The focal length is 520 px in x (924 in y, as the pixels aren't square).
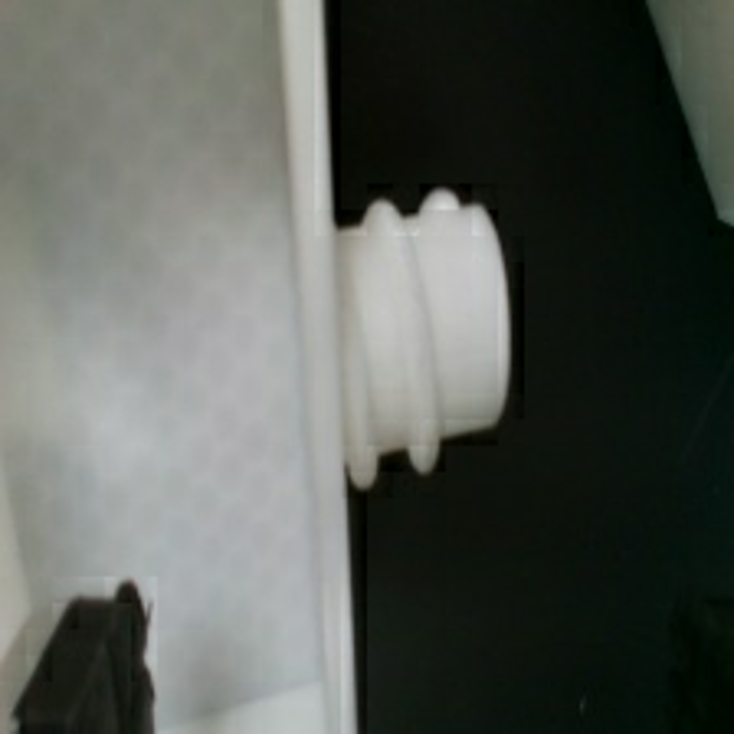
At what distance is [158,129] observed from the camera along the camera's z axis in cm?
9.4

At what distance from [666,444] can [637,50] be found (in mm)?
58

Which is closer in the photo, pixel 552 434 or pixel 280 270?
pixel 280 270

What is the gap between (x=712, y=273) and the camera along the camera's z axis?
0.415 feet

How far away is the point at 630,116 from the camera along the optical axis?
4.50 inches

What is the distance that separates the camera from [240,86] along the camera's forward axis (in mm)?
96

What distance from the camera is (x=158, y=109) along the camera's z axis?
0.308 ft

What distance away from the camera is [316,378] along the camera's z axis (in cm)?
6.6

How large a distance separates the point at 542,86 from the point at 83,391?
3.89 inches

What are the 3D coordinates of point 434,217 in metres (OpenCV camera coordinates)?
(0.009, -0.012, 0.078)

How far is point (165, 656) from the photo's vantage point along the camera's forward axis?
11.6cm

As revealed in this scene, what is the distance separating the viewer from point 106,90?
0.300 feet

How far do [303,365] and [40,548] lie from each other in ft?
0.186

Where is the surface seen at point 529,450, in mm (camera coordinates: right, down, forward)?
(38, 12, 126)

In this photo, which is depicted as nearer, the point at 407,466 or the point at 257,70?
the point at 257,70

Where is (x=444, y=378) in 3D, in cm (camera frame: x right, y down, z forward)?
(1.0, 0.1, 7.5)

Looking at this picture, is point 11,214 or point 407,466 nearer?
point 11,214

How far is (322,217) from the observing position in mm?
61

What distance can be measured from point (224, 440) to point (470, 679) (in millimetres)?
74

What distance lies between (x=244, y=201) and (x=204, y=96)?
1.3 cm

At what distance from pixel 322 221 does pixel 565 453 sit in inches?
3.50
